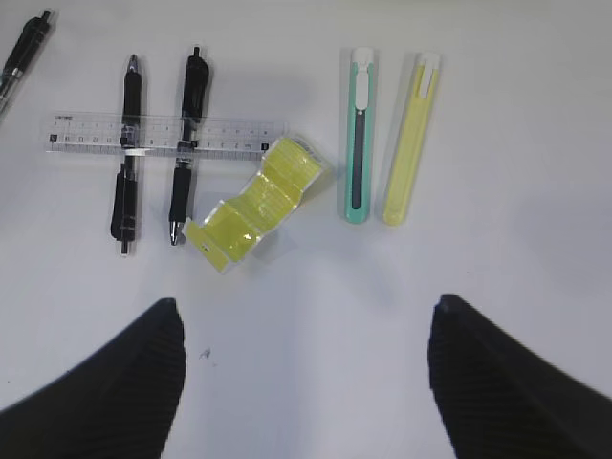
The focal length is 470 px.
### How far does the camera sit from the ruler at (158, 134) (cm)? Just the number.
34.1

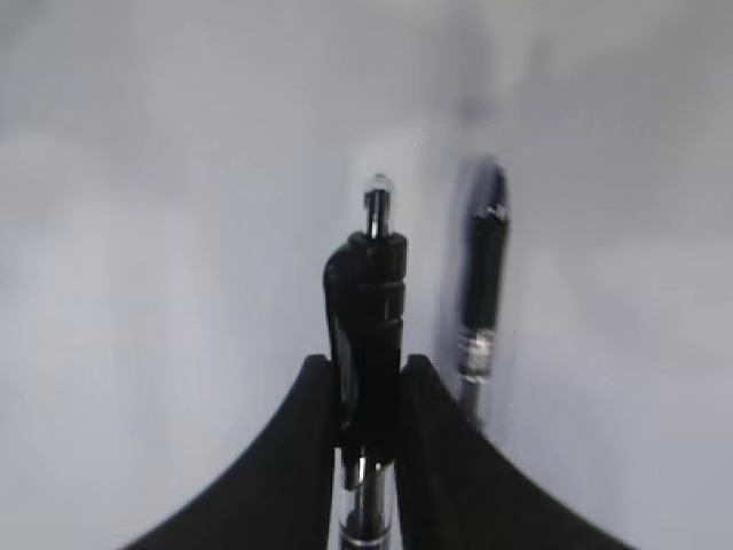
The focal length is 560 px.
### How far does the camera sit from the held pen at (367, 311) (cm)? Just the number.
10.4

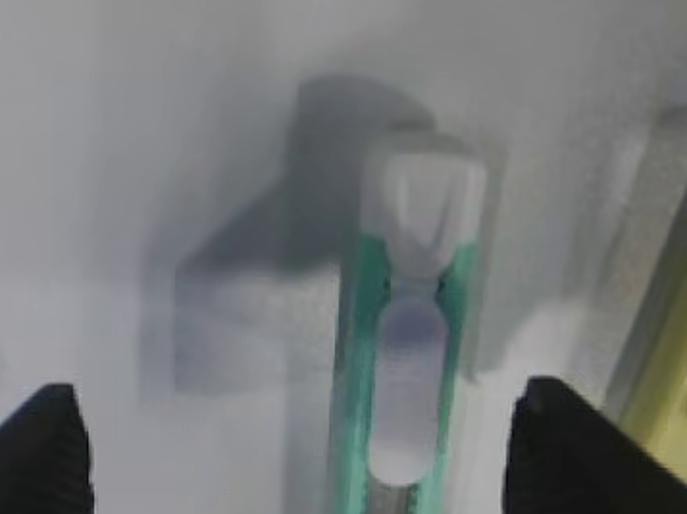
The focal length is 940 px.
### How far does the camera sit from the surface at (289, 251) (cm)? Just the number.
13.1

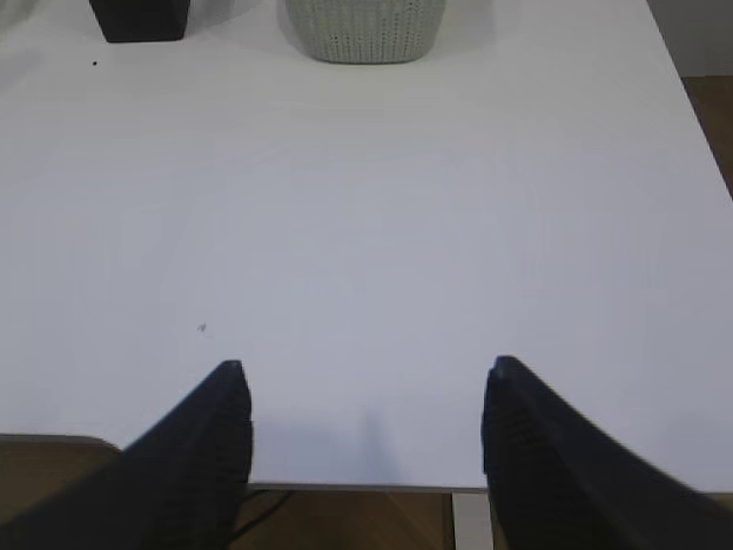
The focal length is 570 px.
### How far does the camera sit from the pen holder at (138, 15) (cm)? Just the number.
52.9

